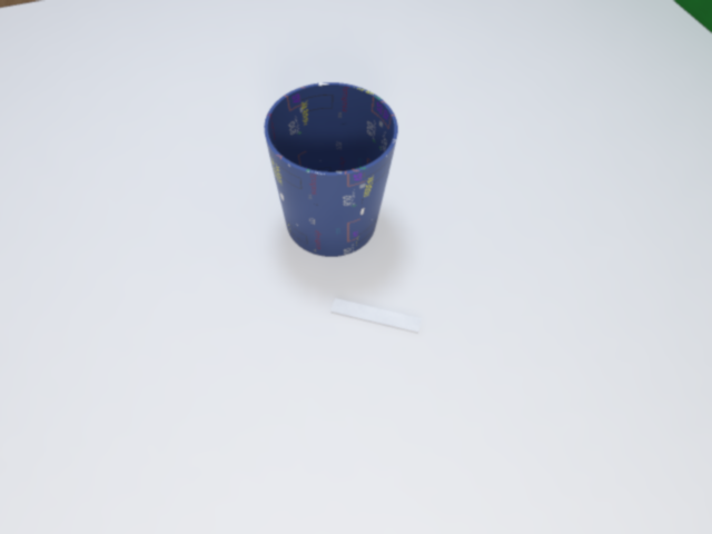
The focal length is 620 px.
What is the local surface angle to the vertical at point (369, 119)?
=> Approximately 5 deg.
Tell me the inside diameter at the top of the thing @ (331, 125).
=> Approximately 8 cm.
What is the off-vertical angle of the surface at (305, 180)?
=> Approximately 4 deg.
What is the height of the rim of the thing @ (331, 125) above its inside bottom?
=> Approximately 9 cm.
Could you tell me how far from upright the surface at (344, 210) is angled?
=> Approximately 5 deg.
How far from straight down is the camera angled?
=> Approximately 35 deg.
